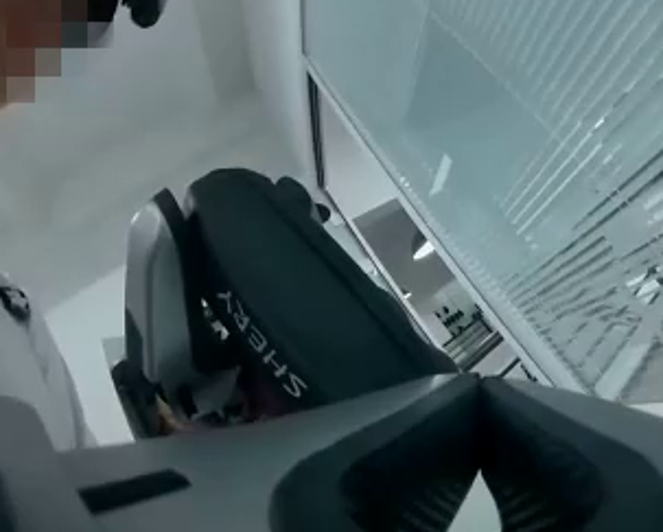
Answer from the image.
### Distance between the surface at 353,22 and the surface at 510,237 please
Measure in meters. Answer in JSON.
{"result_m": 0.715}

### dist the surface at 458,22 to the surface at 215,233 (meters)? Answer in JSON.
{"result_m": 0.581}

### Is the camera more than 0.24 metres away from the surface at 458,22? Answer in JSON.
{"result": true}

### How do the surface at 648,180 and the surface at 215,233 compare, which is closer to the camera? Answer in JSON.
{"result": "surface at 215,233"}

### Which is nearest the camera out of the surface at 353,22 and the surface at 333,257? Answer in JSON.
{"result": "surface at 333,257"}

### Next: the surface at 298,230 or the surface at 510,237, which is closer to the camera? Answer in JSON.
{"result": "surface at 298,230"}

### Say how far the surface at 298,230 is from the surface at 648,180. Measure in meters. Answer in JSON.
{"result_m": 0.447}

